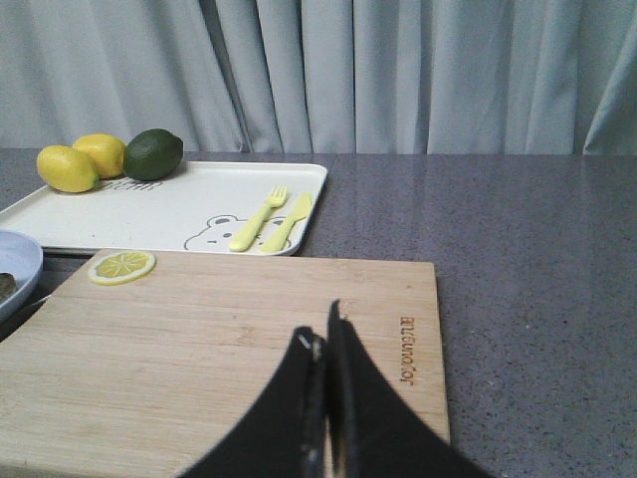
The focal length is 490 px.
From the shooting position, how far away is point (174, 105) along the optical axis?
31.31 inches

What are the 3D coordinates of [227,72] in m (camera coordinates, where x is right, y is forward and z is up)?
(-0.135, 0.754, 0.238)

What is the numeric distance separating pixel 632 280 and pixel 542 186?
0.22 metres

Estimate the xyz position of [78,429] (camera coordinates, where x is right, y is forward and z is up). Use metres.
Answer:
(-0.141, 0.295, -0.121)

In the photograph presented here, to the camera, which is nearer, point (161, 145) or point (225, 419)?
point (225, 419)

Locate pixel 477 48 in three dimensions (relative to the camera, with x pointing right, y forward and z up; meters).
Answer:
(0.225, 0.685, 0.248)

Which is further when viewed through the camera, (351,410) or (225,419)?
(225,419)

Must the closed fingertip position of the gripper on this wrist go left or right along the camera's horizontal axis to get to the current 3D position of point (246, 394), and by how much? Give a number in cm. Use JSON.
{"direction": "left", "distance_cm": 4.7}

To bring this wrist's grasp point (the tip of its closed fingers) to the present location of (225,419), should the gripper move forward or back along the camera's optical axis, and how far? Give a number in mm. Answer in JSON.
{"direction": "forward", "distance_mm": 180}

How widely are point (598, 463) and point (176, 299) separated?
0.32m

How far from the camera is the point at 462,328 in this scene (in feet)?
1.27

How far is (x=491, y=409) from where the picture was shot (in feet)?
1.03

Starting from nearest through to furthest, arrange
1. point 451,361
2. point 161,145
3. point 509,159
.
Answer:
point 451,361, point 161,145, point 509,159

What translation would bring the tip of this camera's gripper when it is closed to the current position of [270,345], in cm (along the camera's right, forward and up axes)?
(-3.6, 23.7, -5.3)

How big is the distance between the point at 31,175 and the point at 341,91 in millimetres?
480

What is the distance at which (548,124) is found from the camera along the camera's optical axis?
0.72 meters

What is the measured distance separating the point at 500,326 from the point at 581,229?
0.21 m

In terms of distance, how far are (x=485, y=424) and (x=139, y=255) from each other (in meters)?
0.33

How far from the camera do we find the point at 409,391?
309mm

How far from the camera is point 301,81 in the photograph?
0.75 metres

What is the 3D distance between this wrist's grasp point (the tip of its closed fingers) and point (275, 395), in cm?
3.6

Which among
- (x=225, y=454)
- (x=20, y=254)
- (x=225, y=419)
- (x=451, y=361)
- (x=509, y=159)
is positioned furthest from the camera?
(x=509, y=159)

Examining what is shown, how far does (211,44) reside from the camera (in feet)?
2.38

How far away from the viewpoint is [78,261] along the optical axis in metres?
0.50

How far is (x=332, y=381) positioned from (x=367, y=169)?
24.99 inches

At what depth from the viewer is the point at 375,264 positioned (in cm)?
44.4
